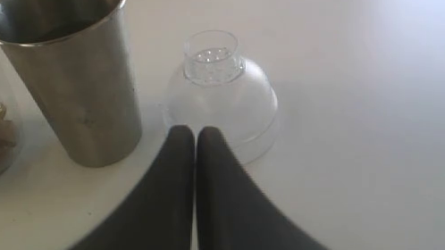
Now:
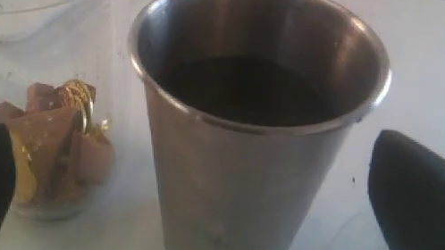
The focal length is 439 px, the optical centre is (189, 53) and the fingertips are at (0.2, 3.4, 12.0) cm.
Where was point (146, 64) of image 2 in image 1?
[2, 39]
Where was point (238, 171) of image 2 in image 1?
[72, 67]
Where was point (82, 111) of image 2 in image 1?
out of view
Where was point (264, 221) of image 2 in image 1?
[104, 94]
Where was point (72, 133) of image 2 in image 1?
out of view
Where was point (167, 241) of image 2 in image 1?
[68, 151]
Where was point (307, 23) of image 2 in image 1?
out of view
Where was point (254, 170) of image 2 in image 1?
[79, 62]
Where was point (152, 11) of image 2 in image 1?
out of view
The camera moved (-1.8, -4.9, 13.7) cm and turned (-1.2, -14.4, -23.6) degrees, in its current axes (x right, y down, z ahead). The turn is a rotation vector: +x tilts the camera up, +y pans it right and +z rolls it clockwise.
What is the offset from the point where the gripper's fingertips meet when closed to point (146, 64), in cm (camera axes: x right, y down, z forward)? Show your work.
Same point in image 1: (2, 39)
Lens distortion: small
With the camera's turn undone = (2, 39) rotated by (1.2, 14.4, 23.6) degrees = (140, -16)
Disparity in y = -16 - 64 = -80 px
Pixels from centre = -16 - 53 = -69 px
Depth = (focal length * move down - pixels from centre * move ahead) / disparity = (439 * (-4.9) - (-69) * 13.7) / (-80) = (-2151.1 - (-945.3)) / (-80) = -1205.8 / (-80) = 15.1 cm
Right of the camera = (x - centre x) * depth / focal length = (146 - 189) * 15.1 / 439 = -1.5 cm
Down from the camera = (y - centre y) * depth / focal length = (64 - 53) * 15.1 / 439 = 0.4 cm
From the fingertips = (right, down, depth) - fingertips = (-1.5, 0.4, 15.1) - (0.2, 3.4, 12.0) = (-1.7, -3.0, 3.1) cm
Between the fingers? no
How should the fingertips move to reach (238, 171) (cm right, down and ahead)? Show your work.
Same point in image 1: (72, 67)
Lens distortion: small
With the camera's turn undone = (72, 67) rotated by (1.2, 14.4, 23.6) degrees = (188, 33)
Disparity in y = 33 - 171 = -138 px
Pixels from centre = 33 - 53 = -20 px
Depth = (focal length * move down - pixels from centre * move ahead) / disparity = (439 * (-4.9) - (-20) * 13.7) / (-138) = (-2151.1 - (-274)) / (-138) = -1877.1 / (-138) = 13.6 cm
Right of the camera = (x - centre x) * depth / focal length = (238 - 189) * 13.6 / 439 = 1.5 cm
Down from the camera = (y - centre y) * depth / focal length = (171 - 53) * 13.6 / 439 = 3.7 cm
From the fingertips = (right, down, depth) - fingertips = (1.5, 3.7, 13.6) - (0.2, 3.4, 12.0) = (1.3, 0.3, 1.6) cm
Between the fingers? maybe
